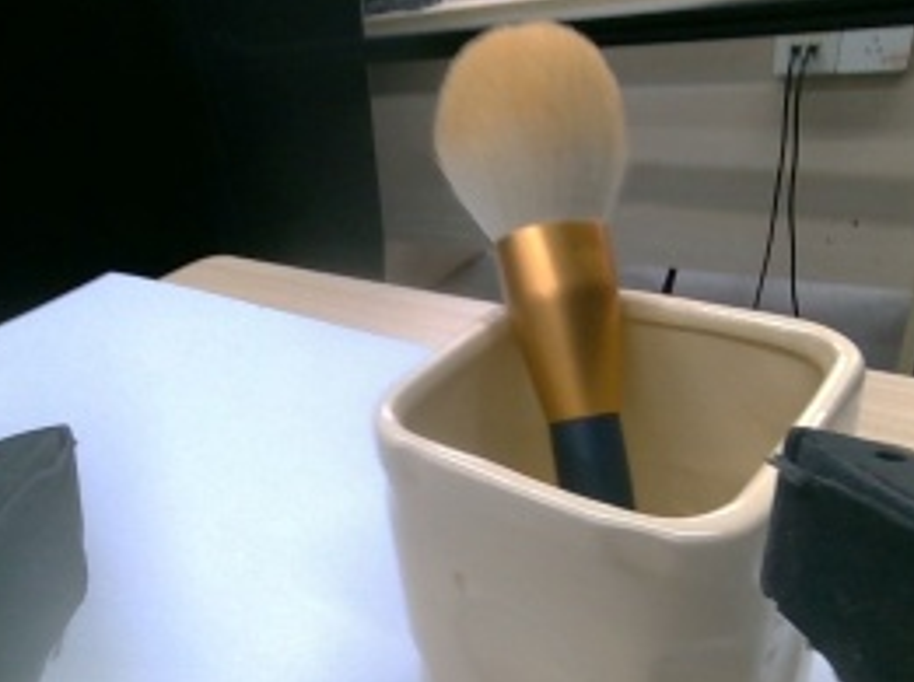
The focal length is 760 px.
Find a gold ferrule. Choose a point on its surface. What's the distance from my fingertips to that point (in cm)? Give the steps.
Where the fingertips would meet: at (416, 452), depth ≈ 11.2 cm
Gold ferrule: at (562, 285), depth ≈ 17.3 cm
Ahead = object depth - fingertip depth = 17.3 - 11.2 = 6.1 cm
Right of the fingertips ≈ 3.8 cm
Down from the fingertips ≈ -3.4 cm
Total distance = √(ahead² + right² + down²) = √(6.1² + 3.8² + (-3.4)²) = 8.0 cm
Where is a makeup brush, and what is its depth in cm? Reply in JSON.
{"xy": [530, 120], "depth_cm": 16.6}
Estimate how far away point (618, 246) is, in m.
1.506
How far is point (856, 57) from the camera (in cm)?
109.0
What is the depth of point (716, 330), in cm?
17.6
